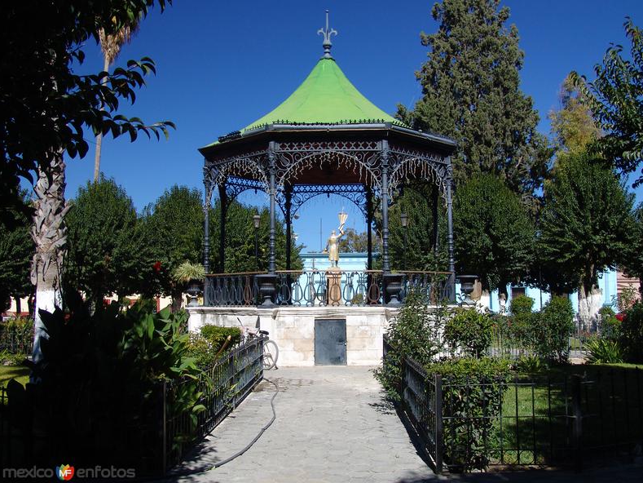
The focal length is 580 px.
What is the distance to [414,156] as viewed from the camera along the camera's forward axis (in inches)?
609

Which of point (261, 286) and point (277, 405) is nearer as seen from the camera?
point (277, 405)

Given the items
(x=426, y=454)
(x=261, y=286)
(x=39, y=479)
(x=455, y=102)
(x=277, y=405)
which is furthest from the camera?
(x=455, y=102)

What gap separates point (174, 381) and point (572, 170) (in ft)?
79.9

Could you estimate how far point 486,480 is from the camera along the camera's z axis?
585 centimetres

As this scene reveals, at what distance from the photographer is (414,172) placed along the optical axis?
17.9 metres

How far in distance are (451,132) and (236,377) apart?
27.5 m

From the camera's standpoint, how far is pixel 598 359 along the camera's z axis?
53.9 ft

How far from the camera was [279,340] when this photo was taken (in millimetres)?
13955

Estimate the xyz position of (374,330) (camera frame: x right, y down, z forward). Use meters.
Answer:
(1.28, 2.15, 13.91)

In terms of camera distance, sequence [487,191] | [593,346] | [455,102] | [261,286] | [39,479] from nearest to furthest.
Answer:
[39,479] < [261,286] < [593,346] < [487,191] < [455,102]

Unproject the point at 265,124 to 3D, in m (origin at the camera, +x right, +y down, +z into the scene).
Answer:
(-1.46, -3.05, 15.03)

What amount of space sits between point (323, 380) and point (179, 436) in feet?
19.5

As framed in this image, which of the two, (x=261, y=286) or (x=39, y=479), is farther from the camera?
(x=261, y=286)

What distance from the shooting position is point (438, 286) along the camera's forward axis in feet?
49.8

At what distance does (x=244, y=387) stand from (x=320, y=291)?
503 cm

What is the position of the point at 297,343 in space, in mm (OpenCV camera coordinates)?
(-592, 2476, 13970)

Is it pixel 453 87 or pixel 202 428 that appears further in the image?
pixel 453 87

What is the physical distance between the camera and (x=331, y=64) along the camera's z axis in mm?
18421

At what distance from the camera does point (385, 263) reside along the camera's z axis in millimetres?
14544

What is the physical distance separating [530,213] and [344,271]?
24.2 metres

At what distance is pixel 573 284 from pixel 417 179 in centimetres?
2777

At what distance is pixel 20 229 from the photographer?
2664cm
